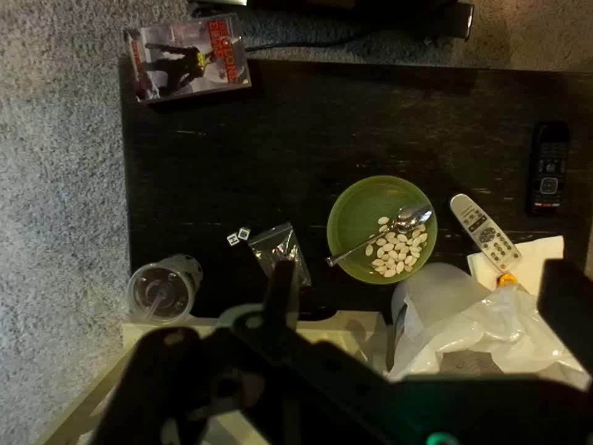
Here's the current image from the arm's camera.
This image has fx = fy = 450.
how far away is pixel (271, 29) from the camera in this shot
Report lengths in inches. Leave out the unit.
44.6
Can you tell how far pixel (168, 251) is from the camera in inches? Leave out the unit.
31.5
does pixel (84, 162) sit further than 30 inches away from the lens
yes
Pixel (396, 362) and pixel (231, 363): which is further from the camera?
pixel (396, 362)
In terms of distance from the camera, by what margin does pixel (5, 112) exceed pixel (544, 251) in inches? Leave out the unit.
18.2
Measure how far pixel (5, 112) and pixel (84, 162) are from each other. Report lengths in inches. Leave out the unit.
9.0
